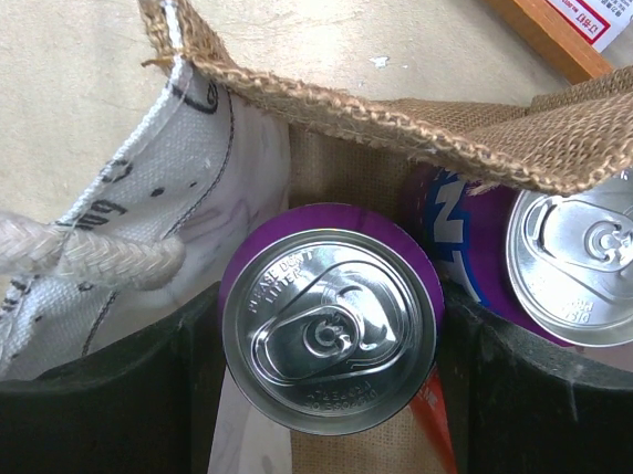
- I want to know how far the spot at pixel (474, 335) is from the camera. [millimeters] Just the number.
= 101
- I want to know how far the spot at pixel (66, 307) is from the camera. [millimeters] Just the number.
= 81
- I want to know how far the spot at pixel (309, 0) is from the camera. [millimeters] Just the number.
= 208
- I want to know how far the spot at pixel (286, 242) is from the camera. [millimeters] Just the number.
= 106
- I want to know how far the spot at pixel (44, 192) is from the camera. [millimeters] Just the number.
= 225
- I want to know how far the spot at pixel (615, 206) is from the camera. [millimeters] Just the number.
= 104
